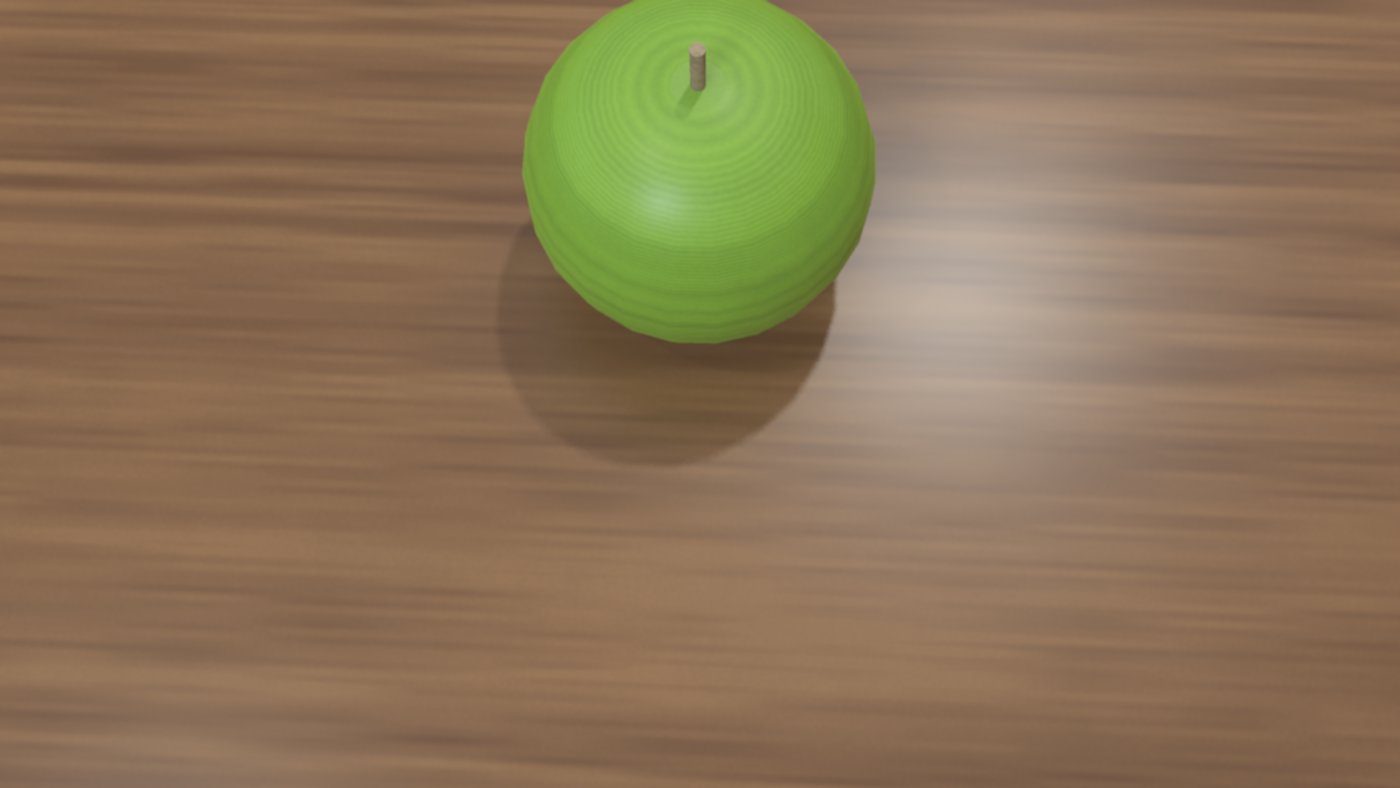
Distance of the spot at (329, 401) from the lens? -> approximately 282 mm
Which of the spot at (663, 67) or the spot at (587, 312) is the shorter distance from the camera? -> the spot at (663, 67)
Give me the depth of the spot at (418, 90). -> approximately 303 mm
